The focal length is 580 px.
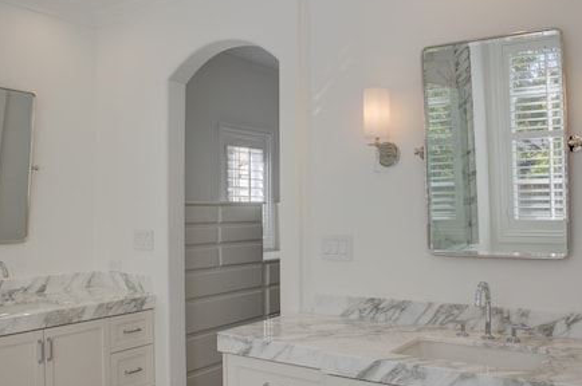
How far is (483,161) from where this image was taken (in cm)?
246

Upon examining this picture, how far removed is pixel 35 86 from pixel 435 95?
7.95 ft

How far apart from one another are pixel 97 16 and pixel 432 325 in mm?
2900

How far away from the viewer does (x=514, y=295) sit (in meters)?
2.39

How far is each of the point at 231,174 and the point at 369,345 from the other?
3133mm

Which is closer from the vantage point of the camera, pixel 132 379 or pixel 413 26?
pixel 413 26

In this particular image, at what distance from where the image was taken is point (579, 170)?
7.39 ft

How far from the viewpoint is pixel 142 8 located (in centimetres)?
365

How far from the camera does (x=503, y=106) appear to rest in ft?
7.90

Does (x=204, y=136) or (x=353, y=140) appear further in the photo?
(x=204, y=136)

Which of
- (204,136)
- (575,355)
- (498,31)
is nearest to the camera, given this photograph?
(575,355)

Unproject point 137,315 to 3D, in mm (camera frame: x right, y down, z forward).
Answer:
(-899, 719, 3419)

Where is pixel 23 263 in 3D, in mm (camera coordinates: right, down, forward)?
(-1588, 418, 3475)

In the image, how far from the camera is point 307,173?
9.69 ft

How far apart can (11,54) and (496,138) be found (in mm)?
2777

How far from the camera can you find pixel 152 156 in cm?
358

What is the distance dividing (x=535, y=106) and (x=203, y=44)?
1866mm

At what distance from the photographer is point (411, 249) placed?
2.65 meters

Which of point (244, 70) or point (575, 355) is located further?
point (244, 70)

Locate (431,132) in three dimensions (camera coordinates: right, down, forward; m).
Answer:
(0.62, -0.27, 2.59)

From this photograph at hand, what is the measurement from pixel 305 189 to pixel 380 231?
17.9 inches

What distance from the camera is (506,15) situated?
2.45m

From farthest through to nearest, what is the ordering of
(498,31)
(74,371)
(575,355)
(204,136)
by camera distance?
(204,136) → (74,371) → (498,31) → (575,355)
